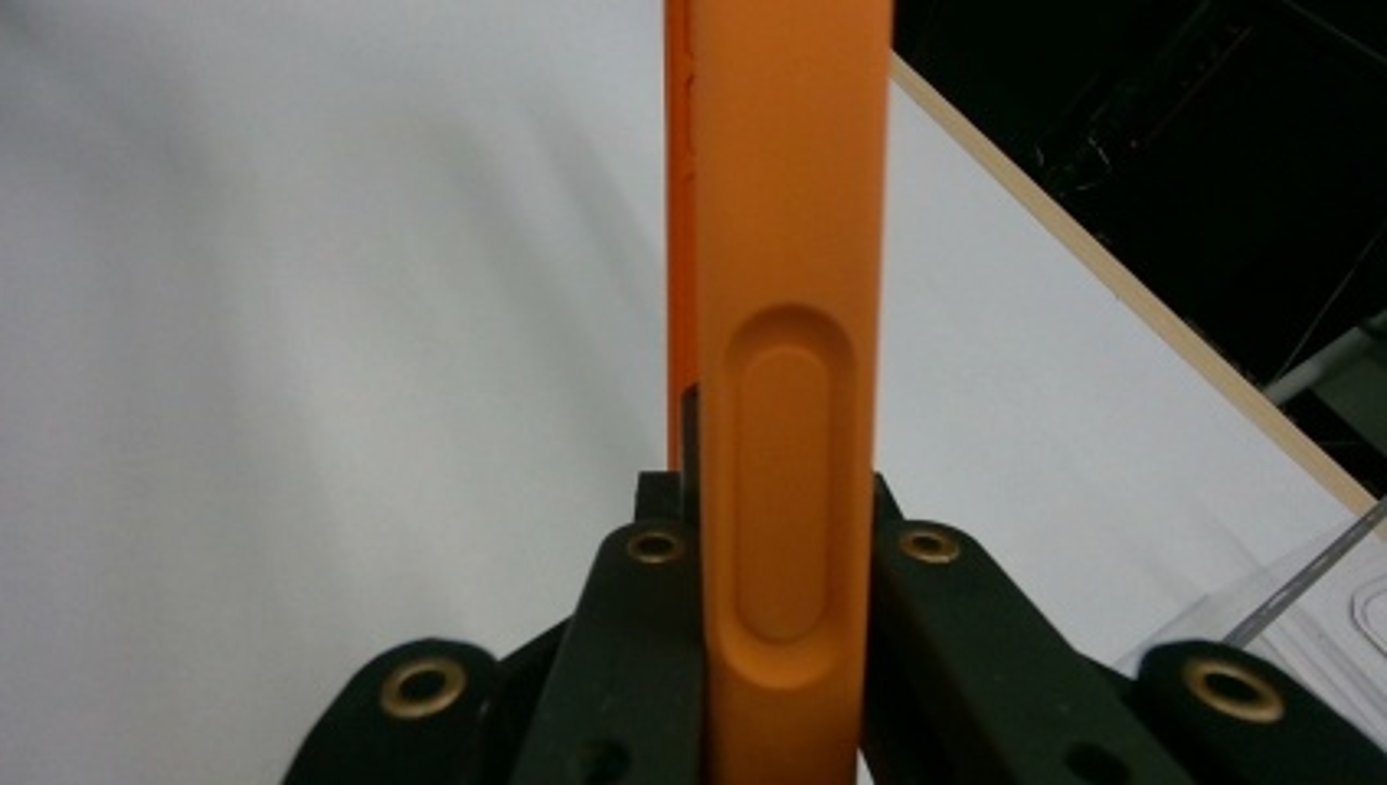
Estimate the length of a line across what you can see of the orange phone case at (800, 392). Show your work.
Real size ≈ 1.3 cm
Edges: (701, 392), (871, 392)
Size in the image = 871 − 701 = 170 px
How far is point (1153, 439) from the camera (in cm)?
32.6
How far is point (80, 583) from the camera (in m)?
0.150
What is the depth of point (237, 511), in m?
0.171
